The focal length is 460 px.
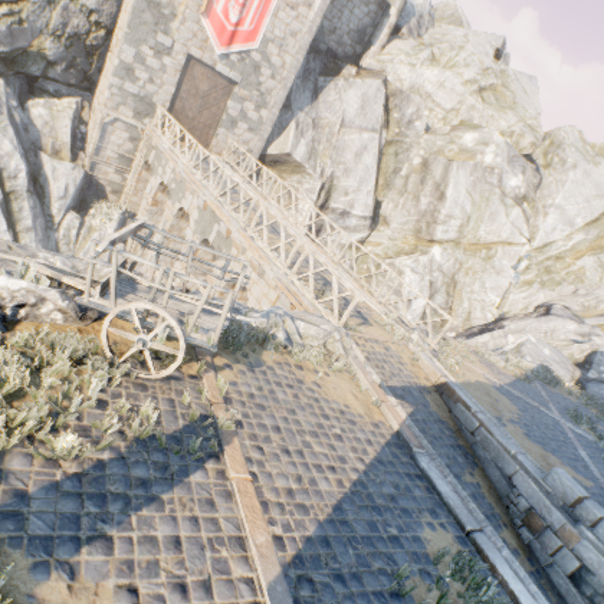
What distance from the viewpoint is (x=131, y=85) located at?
23.0 metres

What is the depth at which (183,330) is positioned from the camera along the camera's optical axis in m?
6.41

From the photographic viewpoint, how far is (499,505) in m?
10.4

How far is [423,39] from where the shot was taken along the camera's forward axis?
32.8 metres

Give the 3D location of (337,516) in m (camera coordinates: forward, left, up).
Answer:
(6.14, -0.48, -2.97)

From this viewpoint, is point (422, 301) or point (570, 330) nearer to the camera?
point (570, 330)

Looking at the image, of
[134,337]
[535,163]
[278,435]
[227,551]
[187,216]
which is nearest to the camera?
[227,551]

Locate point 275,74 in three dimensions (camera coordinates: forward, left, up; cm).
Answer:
(2637, 153, 1245)

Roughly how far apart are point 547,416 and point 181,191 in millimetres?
16707

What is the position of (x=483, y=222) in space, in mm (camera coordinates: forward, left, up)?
(29448, -11236, 4819)

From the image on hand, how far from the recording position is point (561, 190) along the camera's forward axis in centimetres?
2935

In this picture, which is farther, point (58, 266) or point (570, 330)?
point (570, 330)

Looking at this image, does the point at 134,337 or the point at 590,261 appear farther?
the point at 590,261

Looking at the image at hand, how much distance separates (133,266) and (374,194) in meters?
25.4

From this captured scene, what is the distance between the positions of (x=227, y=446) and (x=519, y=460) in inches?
305

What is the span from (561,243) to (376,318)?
64.4 feet

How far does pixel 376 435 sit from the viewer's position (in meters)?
8.61

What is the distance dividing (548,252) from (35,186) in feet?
94.1

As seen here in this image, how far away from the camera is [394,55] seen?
31376 millimetres

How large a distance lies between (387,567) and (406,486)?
6.41ft

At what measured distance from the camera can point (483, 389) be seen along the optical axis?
14388mm

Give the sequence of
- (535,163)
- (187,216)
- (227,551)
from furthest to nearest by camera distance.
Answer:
(535,163), (187,216), (227,551)

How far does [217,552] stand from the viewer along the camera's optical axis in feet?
15.6
